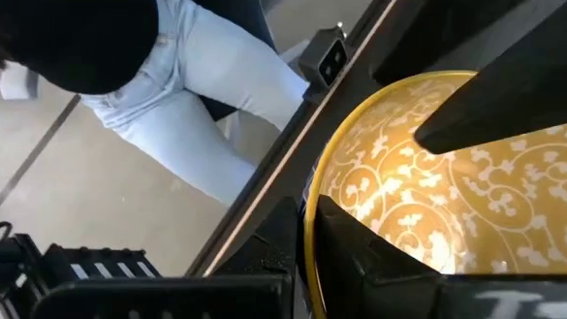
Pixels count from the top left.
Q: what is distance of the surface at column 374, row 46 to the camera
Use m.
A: 0.360 m
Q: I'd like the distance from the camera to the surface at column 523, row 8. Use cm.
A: 31.3 cm
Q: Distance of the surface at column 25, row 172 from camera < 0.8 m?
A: No
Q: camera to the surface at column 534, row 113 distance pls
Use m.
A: 0.073 m
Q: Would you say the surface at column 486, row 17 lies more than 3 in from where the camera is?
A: Yes
